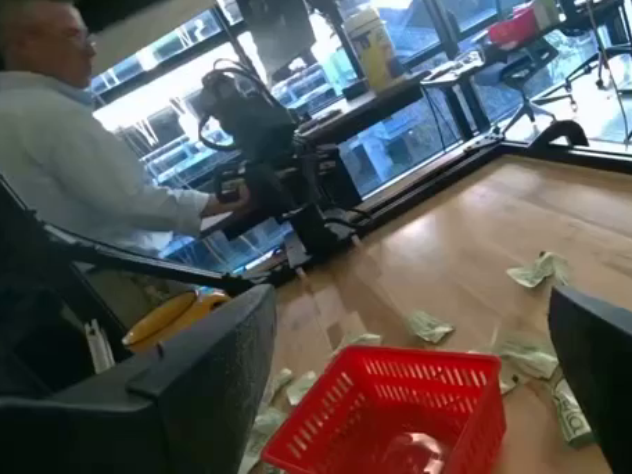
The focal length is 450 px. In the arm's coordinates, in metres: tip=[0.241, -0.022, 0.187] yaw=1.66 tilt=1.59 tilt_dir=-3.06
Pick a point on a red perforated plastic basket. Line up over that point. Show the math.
Red perforated plastic basket: at (398, 413)
Going straight down, the gripper lands: below the picture
Offset right in the picture ~ -0.094 m
Offset up in the picture ~ 0.200 m
Picture right, in the arm's axes = (cos(yaw), sin(yaw)) = (cos(1.66), sin(1.66)) = (-0.089, 0.996)
Picture up, in the arm's axes = (-sin(yaw), cos(yaw)) = (-0.996, -0.089)
Move = offset right * picture right + offset up * picture up = -0.094 * (-0.089, 0.996) + 0.200 * (-0.996, -0.089) = (-0.191, -0.111) m
Target = tip + move = (0.241, -0.022) + (-0.191, -0.111) = (0.050, -0.133) m
Distance to move = sqrt((-0.191)**2 + (-0.111)**2) = 0.221 m
Lined up already (within 0.02 m)? 0.221 >= 0.02, so no
